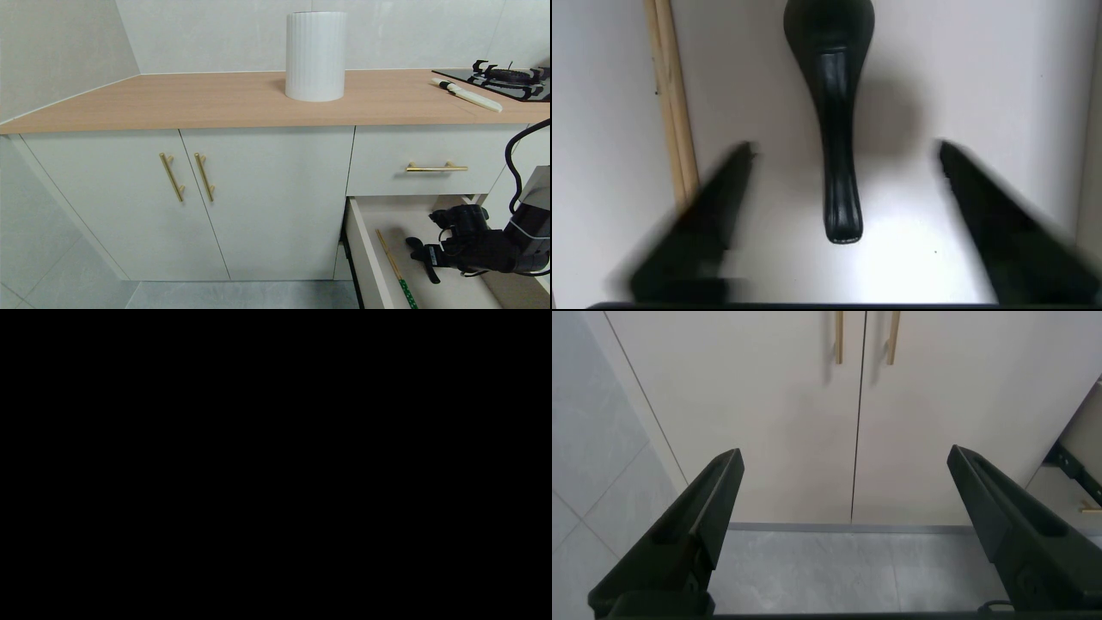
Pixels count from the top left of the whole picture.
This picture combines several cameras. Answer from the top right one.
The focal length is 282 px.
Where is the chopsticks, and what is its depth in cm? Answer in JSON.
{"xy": [672, 112], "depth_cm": 17.4}
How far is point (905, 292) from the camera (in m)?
0.203
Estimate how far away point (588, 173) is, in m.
0.190
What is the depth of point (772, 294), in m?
0.208
